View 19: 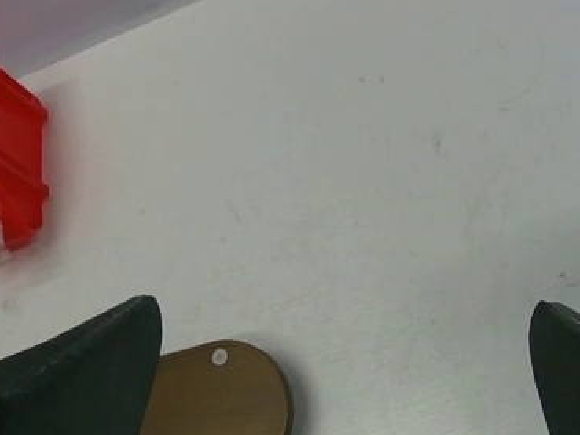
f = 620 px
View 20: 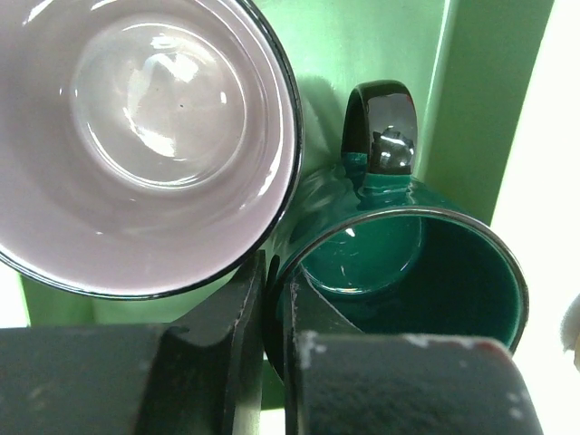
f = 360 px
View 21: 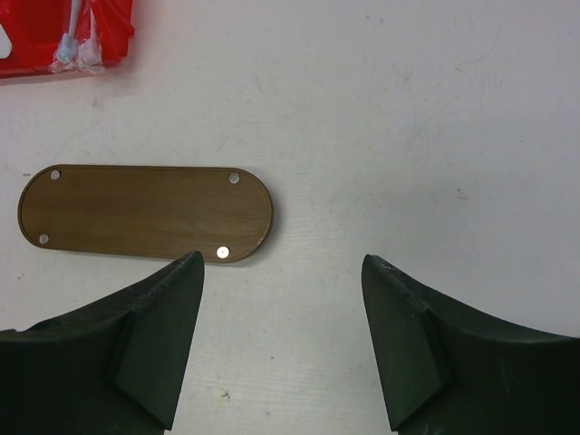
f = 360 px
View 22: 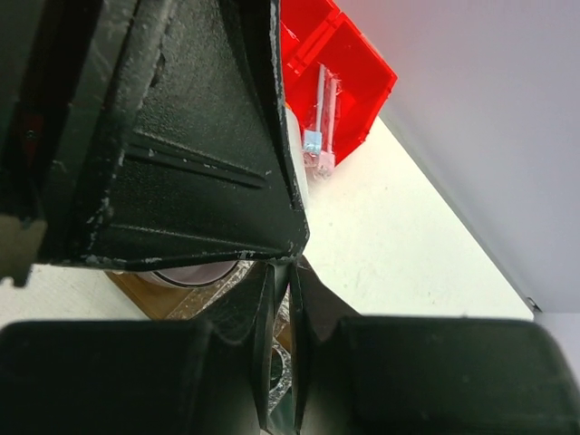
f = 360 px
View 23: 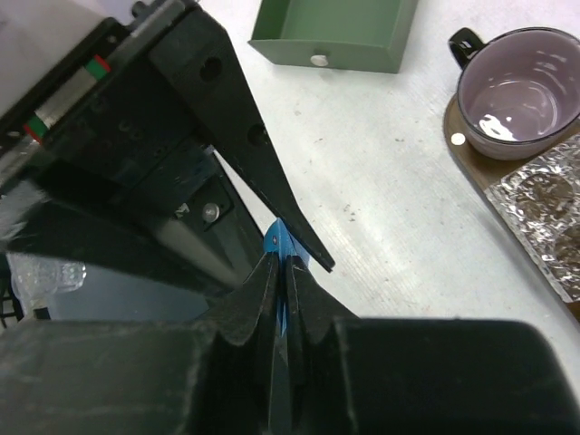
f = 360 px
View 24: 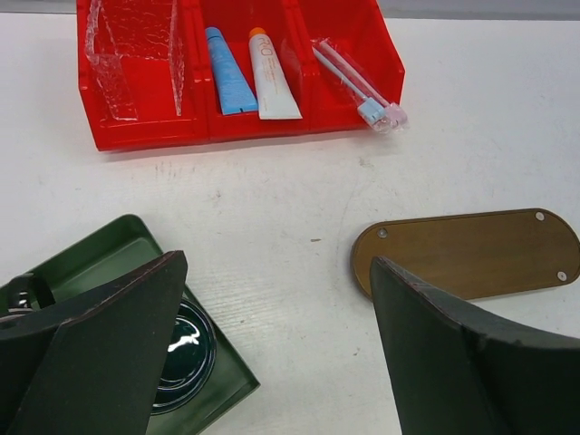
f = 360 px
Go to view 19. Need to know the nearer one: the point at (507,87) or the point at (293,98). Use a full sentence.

Depth-wise, of the point at (507,87) and the point at (293,98), the nearer is the point at (507,87).

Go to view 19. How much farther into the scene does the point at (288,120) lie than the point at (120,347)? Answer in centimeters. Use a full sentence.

Along the optical axis, the point at (288,120) is offset behind the point at (120,347) by 38.9 cm.

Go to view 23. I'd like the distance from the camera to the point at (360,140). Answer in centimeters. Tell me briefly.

The scene depth at the point at (360,140) is 44.1 cm.

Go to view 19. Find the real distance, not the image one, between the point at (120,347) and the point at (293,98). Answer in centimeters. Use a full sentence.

From the point at (120,347) to the point at (293,98) it is 41.8 cm.

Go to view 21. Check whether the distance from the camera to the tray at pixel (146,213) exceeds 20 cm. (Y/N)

Y

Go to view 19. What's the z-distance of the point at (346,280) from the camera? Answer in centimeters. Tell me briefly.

The point at (346,280) sits 43.4 cm from the camera.

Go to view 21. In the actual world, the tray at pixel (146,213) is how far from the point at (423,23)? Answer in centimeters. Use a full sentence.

Measured point to point, the tray at pixel (146,213) and the point at (423,23) are 37.4 cm apart.

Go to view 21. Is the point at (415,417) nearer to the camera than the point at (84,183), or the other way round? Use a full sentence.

Of the point at (84,183) and the point at (415,417), the shallower in depth is the point at (415,417).

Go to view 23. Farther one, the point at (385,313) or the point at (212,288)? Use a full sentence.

Of the point at (385,313) and the point at (212,288), the one with the larger depth is the point at (385,313).

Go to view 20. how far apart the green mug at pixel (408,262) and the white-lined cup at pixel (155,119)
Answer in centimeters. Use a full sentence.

The actual distance between the green mug at pixel (408,262) and the white-lined cup at pixel (155,119) is close to 13.8 cm.

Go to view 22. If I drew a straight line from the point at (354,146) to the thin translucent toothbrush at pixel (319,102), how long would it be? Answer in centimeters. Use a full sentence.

A straight line from the point at (354,146) to the thin translucent toothbrush at pixel (319,102) would be 8.1 cm long.

